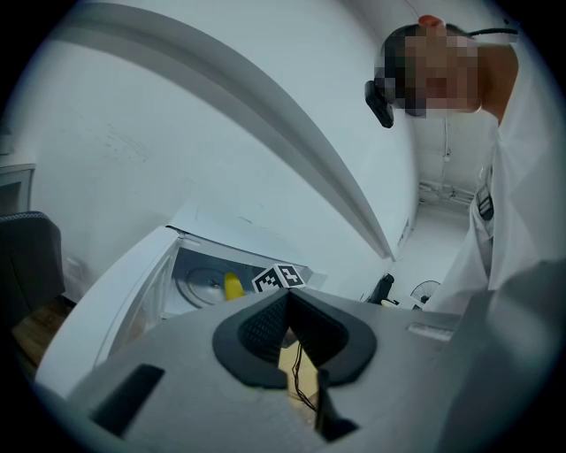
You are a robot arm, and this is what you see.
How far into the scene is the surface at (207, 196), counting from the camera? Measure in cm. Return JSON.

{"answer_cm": 50}

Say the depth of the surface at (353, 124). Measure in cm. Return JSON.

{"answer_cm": 58}

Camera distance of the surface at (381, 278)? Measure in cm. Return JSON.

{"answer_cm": 279}

